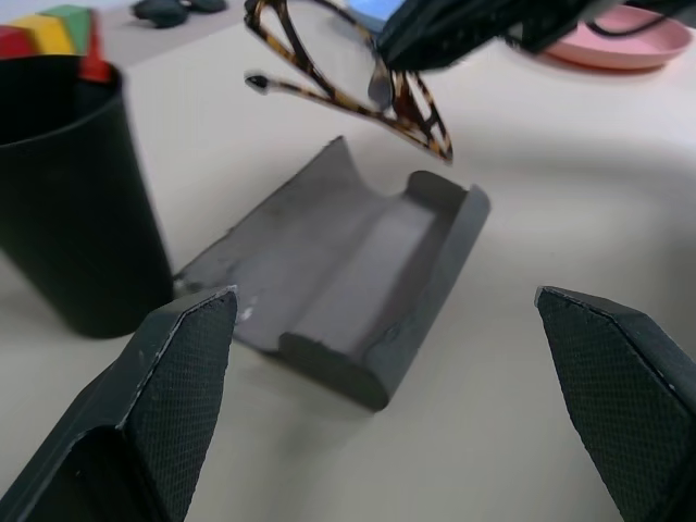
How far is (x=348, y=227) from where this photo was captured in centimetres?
27.9

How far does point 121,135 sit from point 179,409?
125 mm

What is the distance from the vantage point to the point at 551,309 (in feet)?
0.32

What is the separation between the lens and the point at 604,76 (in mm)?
464

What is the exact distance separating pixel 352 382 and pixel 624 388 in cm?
13.1

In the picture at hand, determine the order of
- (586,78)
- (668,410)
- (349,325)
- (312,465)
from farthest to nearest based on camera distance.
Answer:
1. (586,78)
2. (349,325)
3. (312,465)
4. (668,410)

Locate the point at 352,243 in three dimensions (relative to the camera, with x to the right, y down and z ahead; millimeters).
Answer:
(3, -12, 270)

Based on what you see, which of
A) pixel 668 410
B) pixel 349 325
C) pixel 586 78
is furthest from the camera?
pixel 586 78

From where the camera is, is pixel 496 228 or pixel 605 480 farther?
pixel 496 228

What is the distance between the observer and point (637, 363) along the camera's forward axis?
66 millimetres

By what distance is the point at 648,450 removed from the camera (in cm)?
6.3

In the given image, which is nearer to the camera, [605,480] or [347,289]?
[605,480]

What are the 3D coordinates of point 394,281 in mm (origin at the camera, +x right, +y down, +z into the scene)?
(27, 11, 248)

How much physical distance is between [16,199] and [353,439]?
0.508ft

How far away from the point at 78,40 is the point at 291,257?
44.3 cm

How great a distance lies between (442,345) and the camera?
0.711 feet

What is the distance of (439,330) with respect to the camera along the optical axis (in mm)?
223

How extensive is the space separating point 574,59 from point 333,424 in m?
0.49

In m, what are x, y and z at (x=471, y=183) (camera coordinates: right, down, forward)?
(0.090, -0.058, 0.315)

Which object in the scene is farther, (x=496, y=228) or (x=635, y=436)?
(x=496, y=228)

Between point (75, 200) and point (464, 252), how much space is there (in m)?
0.20

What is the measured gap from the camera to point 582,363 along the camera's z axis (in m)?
0.08

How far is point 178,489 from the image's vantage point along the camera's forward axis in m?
0.07
